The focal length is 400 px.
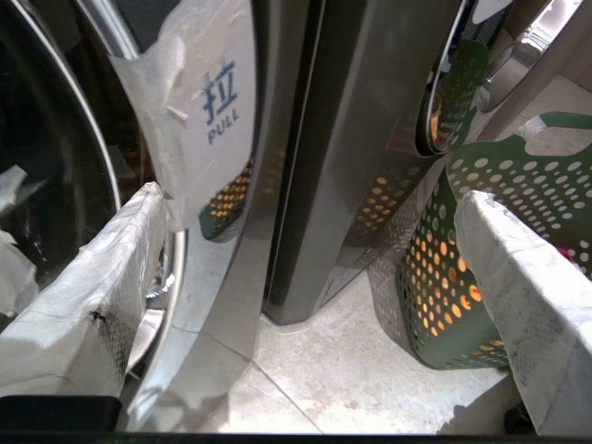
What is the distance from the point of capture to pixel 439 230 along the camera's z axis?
52.2 centimetres

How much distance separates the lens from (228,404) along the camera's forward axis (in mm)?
626

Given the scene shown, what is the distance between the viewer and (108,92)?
17.5 cm

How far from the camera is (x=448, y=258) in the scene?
50.8 cm

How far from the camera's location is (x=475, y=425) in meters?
0.66

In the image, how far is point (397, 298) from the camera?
2.504 ft

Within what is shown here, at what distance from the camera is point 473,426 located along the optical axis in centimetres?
65.9

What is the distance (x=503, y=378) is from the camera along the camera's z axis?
711mm
